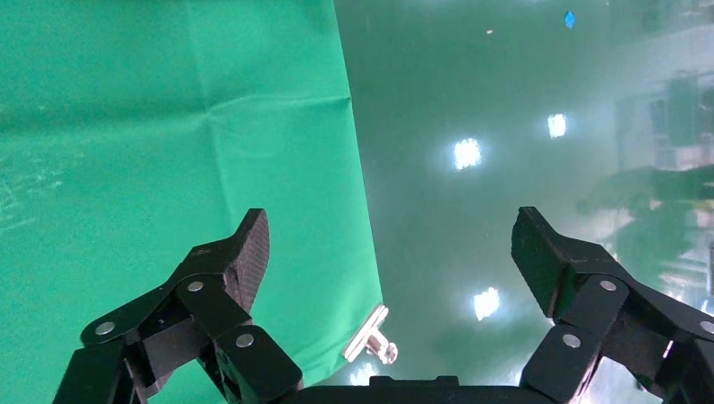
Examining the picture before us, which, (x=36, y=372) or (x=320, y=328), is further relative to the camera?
(x=320, y=328)

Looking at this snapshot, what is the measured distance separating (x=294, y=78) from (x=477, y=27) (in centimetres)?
29.5

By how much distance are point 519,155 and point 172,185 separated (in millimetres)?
499

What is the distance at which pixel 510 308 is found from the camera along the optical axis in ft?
2.06

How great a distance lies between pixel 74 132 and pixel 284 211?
0.19 m

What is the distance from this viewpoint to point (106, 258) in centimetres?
33.3

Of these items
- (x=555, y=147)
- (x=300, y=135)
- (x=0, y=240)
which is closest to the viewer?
(x=0, y=240)

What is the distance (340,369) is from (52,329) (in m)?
0.29

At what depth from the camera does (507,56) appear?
583 millimetres

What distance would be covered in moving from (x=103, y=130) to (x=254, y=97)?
131 mm

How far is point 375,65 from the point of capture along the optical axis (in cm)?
45.8

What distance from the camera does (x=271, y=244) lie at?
410 millimetres

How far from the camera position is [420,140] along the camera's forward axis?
502 mm

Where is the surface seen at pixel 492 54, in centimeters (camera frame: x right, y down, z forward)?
(19.6, -21.5, 56.3)

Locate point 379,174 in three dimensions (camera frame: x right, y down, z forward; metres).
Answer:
(0.027, -0.034, 0.473)

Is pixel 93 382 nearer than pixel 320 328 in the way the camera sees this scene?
Yes

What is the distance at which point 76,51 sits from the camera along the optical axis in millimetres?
311

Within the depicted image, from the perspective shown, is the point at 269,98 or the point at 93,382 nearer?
the point at 93,382

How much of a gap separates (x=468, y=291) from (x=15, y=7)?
0.57 metres

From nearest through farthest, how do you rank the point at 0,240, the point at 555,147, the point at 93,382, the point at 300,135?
1. the point at 93,382
2. the point at 0,240
3. the point at 300,135
4. the point at 555,147

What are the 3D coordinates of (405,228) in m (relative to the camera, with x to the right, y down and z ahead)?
(0.062, 0.033, 0.500)

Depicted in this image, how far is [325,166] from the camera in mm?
436

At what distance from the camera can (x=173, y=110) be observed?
352 mm
